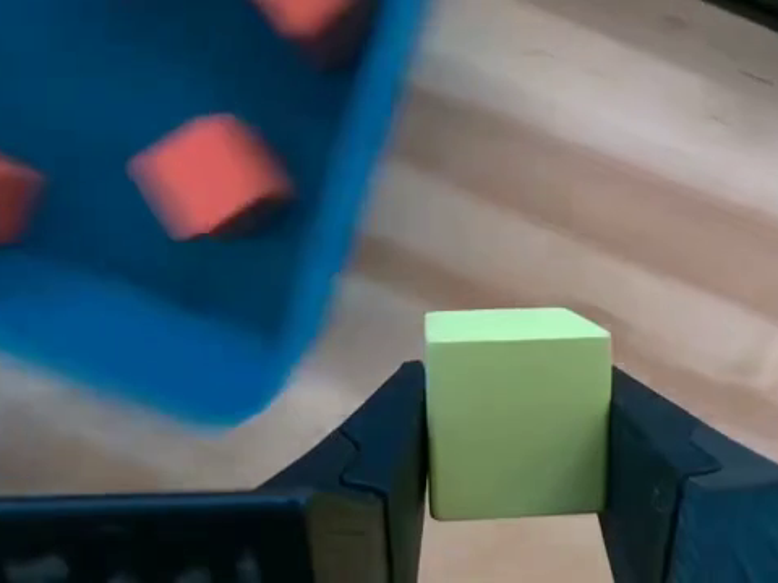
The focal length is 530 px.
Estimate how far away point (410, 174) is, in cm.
19.8
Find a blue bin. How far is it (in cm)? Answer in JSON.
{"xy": [174, 323], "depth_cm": 19.3}
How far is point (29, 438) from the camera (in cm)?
20.2
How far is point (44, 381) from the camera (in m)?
0.200
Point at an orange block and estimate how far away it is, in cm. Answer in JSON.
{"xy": [209, 177], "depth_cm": 16.2}
